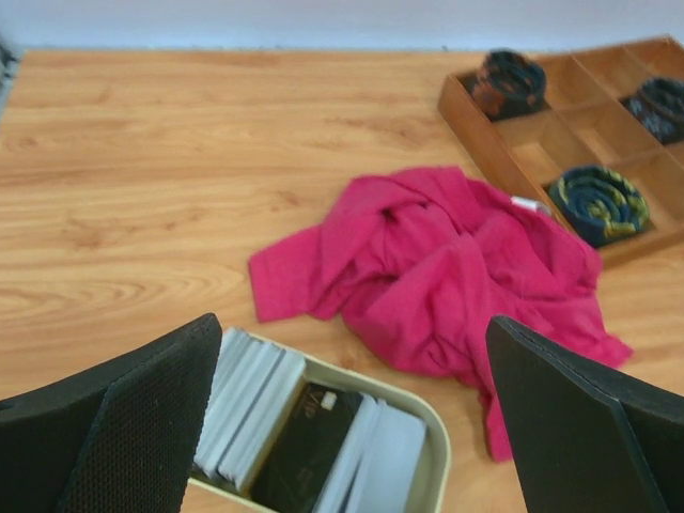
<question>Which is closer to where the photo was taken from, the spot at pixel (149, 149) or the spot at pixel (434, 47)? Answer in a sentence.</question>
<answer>It looks like the spot at pixel (149, 149) is nearer.</answer>
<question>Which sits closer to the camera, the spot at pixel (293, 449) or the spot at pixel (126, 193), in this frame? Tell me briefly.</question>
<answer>Closer: the spot at pixel (293, 449)</answer>
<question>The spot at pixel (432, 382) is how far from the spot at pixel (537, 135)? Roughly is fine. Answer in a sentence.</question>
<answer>That's roughly 31 centimeters.</answer>
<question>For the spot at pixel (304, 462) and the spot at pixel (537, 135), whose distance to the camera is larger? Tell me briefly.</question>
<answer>Probably the spot at pixel (537, 135).</answer>
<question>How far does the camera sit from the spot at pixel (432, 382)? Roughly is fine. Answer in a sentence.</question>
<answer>It's roughly 37 centimeters from the lens.</answer>
